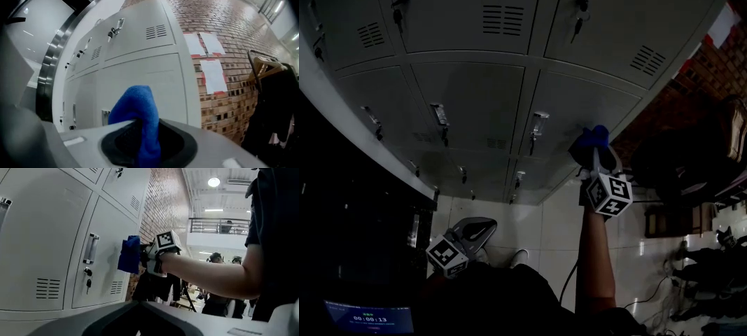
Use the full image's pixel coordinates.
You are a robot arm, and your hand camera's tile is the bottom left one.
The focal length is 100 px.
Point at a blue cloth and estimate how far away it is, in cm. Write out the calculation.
Location: (128, 254)
Edges: (127, 272), (132, 235)
Span in pixels = √((132 − 127)² + (272 − 235)²) = 37 px
Actual span ≈ 15.5 cm
Distance = focal length × actual span ÷ span in pixels = 100 × 15.5 ÷ 37 = 41.9 cm
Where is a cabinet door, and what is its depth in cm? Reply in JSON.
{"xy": [105, 251], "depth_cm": 39.2}
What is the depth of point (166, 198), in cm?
212.7
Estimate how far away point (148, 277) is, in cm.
107.9
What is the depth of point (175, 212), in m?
2.753
